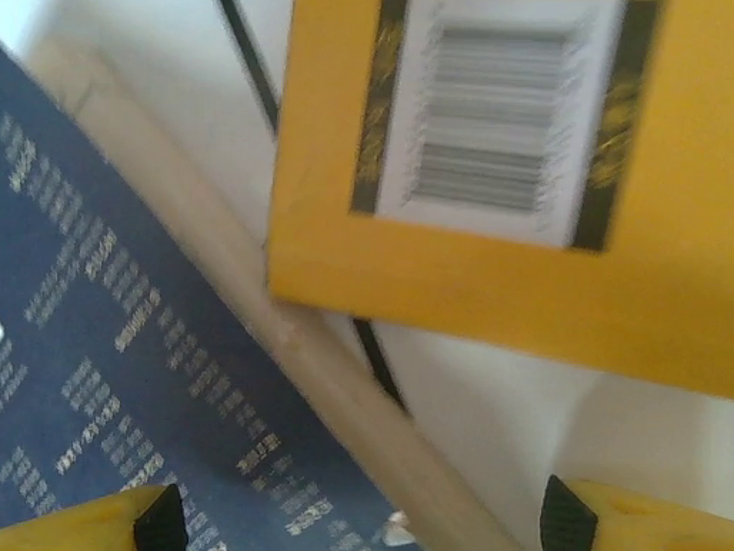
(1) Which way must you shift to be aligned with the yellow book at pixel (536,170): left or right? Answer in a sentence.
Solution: Relative to my fingers, the yellow book at pixel (536,170) is on my right.
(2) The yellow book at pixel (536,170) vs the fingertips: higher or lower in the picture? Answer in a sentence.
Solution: In the picture, the yellow book at pixel (536,170) appears higher than the fingertips.
